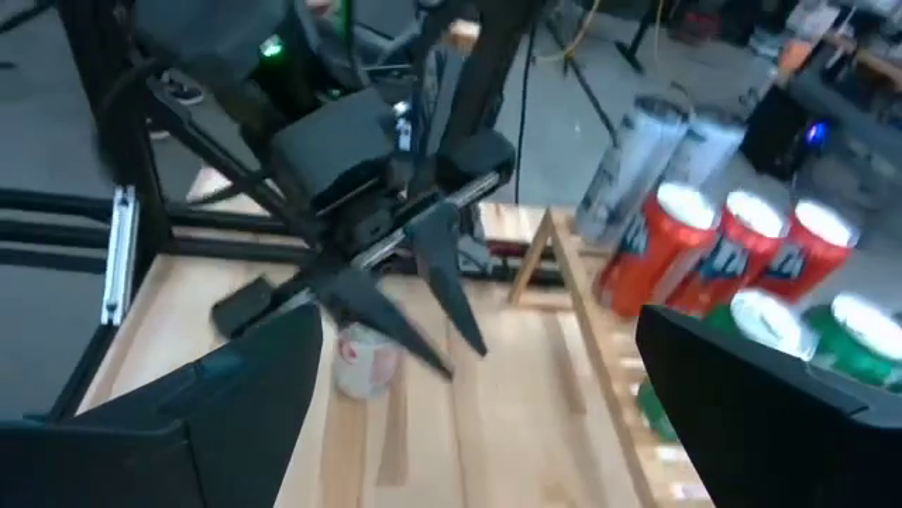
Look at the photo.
To push the silver can at (653, 126) off the nearer of the photo's left and right edges, which side of it do I poke, left or right?
Answer:
left
Should someone behind the camera, looking the same way, grab the silver can at (653, 126) with their right or left hand if they want to reach across their body?
Answer:
left
Suppose the image is rotated so its left edge becomes the top edge. Would the red-and-white can at (368, 354) be below or above the green can at (856, 326)?
Answer:
above
If the red-and-white can at (368, 354) and the green can at (856, 326) swapped places, which one would move leftward in the picture, the red-and-white can at (368, 354) or the green can at (856, 326)?
Answer:
the green can
